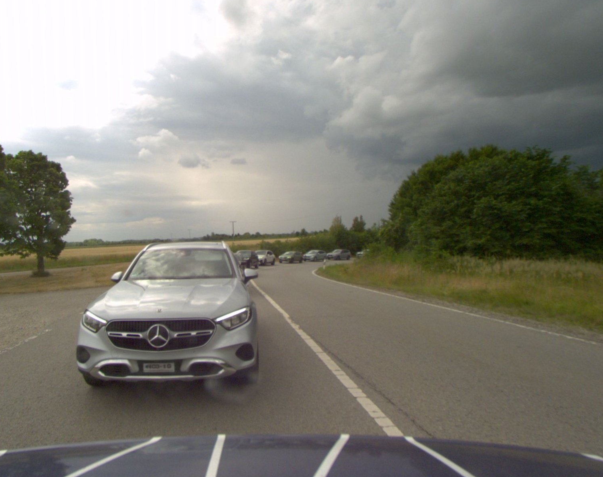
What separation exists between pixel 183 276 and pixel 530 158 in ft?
67.8

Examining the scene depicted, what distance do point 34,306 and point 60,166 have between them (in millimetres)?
16796

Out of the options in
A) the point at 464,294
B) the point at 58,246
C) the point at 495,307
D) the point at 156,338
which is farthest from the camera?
the point at 58,246

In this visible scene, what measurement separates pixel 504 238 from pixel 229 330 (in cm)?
2006

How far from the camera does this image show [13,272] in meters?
25.1

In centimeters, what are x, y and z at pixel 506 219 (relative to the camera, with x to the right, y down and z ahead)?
(942, -84, 2031)

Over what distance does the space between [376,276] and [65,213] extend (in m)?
18.6

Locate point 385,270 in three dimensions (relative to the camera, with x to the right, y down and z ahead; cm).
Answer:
(466, 195, 2335)

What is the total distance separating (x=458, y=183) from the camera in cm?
2317

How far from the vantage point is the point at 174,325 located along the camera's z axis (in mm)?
3139

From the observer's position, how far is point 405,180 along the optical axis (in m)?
33.8

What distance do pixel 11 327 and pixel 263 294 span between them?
796cm

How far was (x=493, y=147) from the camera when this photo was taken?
104 ft

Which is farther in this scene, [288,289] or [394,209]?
[394,209]

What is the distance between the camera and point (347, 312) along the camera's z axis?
9.57m

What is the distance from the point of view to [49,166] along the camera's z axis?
21.0 meters

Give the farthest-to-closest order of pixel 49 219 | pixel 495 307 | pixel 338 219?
pixel 338 219 → pixel 49 219 → pixel 495 307

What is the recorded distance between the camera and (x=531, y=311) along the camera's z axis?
10.1 meters

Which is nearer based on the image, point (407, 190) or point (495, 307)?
point (495, 307)

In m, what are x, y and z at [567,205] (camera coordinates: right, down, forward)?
(12.12, -1.48, 20.67)

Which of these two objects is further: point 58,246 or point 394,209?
point 394,209

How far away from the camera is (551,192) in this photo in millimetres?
20398

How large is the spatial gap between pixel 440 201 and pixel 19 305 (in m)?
21.2
